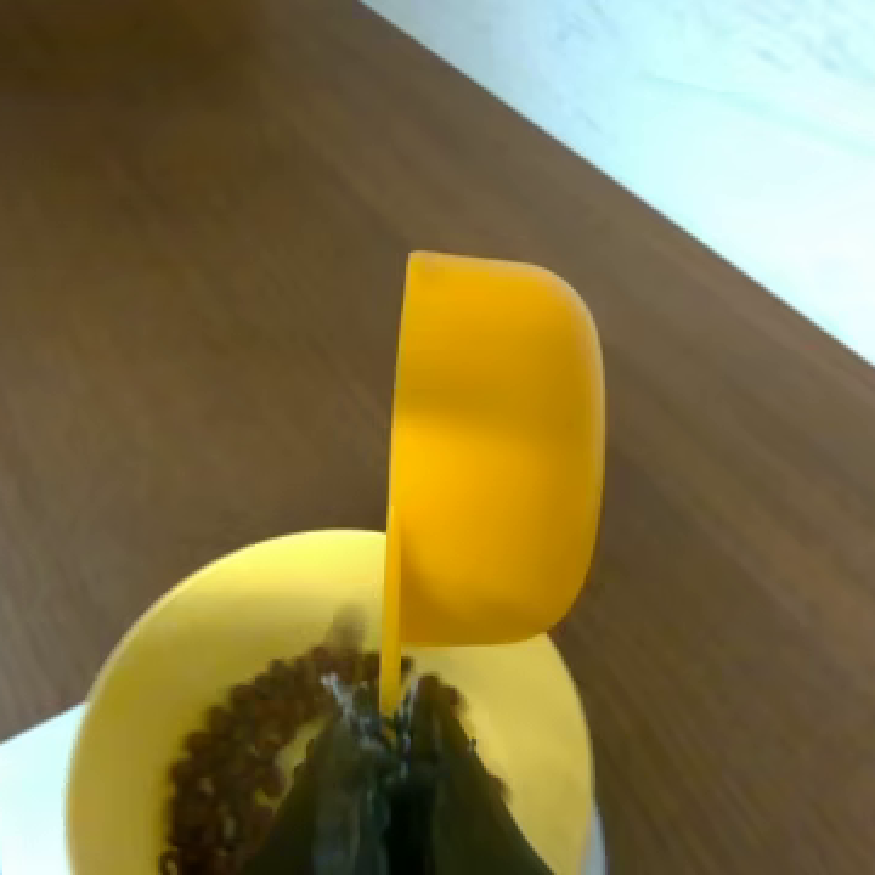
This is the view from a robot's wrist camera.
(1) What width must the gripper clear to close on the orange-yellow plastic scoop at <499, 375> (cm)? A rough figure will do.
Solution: 3 centimeters.
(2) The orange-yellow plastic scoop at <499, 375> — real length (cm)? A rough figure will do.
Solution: 5 centimeters.
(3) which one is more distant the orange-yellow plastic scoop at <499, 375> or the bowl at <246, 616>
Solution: The bowl.
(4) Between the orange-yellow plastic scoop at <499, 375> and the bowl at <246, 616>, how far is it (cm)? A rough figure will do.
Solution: 15 centimeters.
